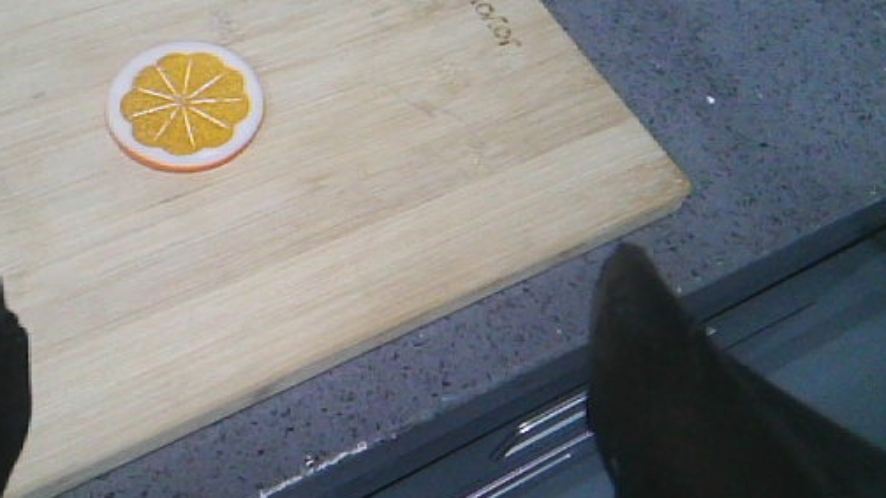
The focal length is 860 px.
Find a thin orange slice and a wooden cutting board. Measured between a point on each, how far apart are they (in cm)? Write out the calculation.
Thin orange slice: at (185, 99), depth ≈ 31.7 cm
Wooden cutting board: at (444, 152), depth ≈ 31.8 cm
Offset in the image plane ≈ 9.7 cm
Depth offset = 31.8 − 31.7 = 0.1 cm
Total distance = √(offset in the image plane² + depth offset²) = √(9.7² + 0.1²) = 9.7 cm
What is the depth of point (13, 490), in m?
0.243
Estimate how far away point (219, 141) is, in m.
0.308
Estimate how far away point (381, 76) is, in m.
0.335
